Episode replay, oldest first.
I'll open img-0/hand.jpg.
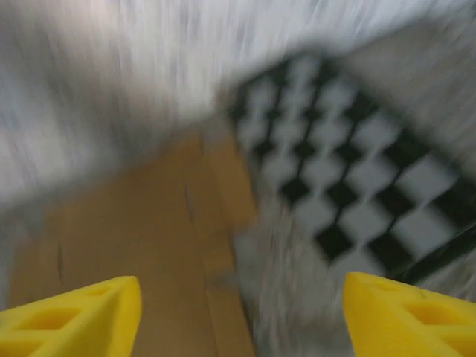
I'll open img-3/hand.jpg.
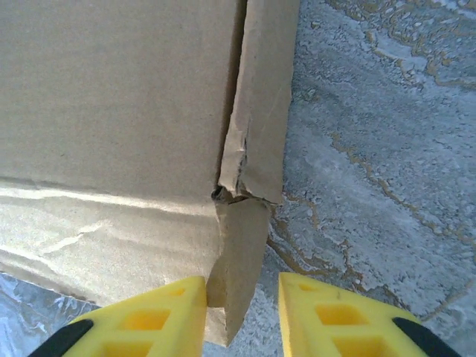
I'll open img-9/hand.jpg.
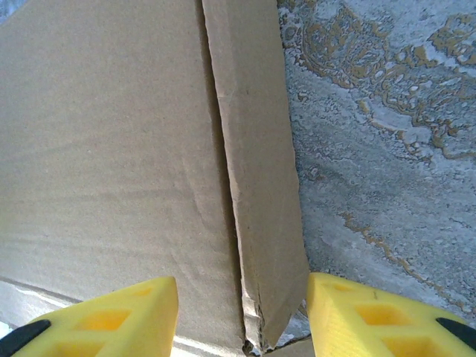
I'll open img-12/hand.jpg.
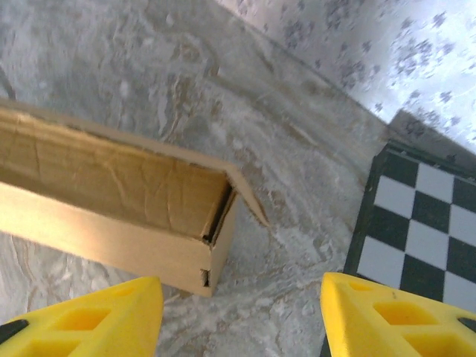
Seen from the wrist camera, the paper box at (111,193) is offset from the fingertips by 2.9 inches left.
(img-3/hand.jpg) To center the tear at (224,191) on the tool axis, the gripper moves 0.2 inches left and 1.2 inches up.
